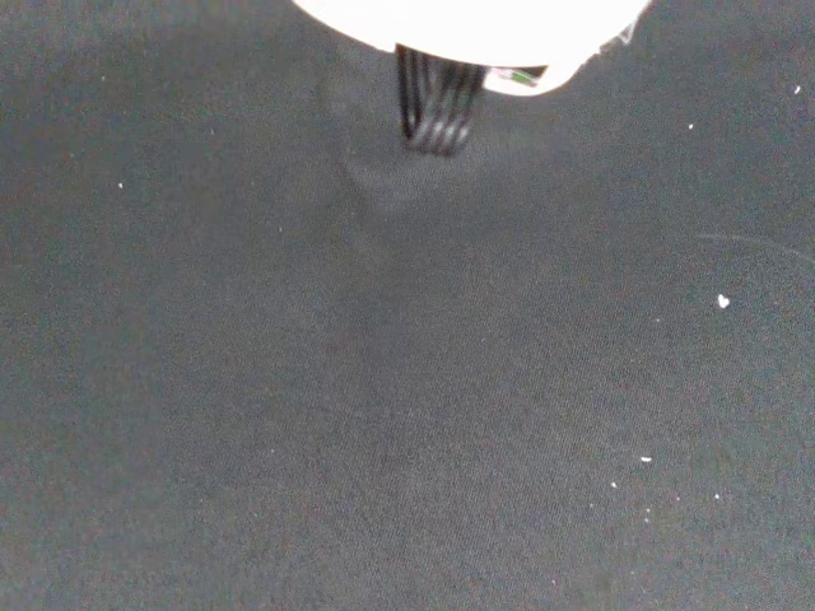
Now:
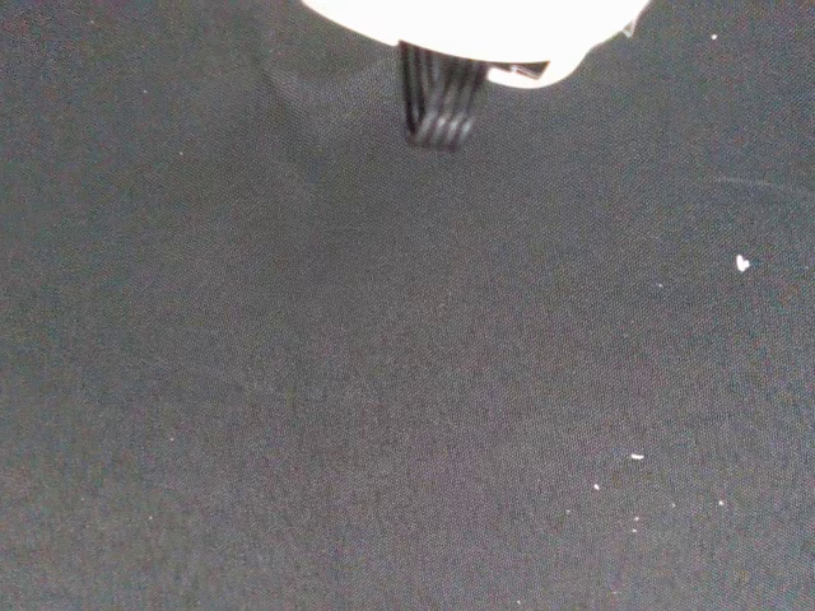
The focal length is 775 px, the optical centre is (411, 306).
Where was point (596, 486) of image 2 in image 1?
[613, 484]
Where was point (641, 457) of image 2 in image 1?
[649, 460]
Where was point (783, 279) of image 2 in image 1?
[757, 313]
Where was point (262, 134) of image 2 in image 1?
[341, 211]
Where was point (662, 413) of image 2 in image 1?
[665, 423]
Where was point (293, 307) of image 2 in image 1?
[366, 344]
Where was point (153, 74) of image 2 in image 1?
[258, 169]
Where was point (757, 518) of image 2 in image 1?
[747, 509]
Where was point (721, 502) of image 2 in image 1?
[717, 495]
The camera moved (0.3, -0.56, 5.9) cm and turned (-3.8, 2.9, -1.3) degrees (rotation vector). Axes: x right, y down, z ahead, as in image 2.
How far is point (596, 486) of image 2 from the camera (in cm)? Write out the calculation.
Same point in image 1: (613, 484)
Lens distortion: small
Corrected for the turn = (613, 484) rotated by (3.8, -2.9, 1.3) degrees = (566, 433)
Shift in y = 433 - 486 = -53 px
Pixels from centre = 433 - 306 = 127 px
Depth = (focal length · move down - pixels from centre · move ahead) / shift = (775 · (-0.56) - 127 · 5.9) / (-53) = (-434 - 749.3) / (-53) = -1183.3 / (-53) = 22.3 cm
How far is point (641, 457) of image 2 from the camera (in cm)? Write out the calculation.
Same point in image 1: (649, 460)
Lens distortion: small
Corrected for the turn = (649, 460) rotated by (3.8, -2.9, 1.3) degrees = (601, 410)
Shift in y = 410 - 457 = -47 px
Pixels from centre = 410 - 306 = 104 px
Depth = (focal length · move down - pixels from centre · move ahead) / shift = (775 · (-0.56) - 104 · 5.9) / (-47) = (-434 - 613.6) / (-47) = -1047.6 / (-47) = 22.3 cm
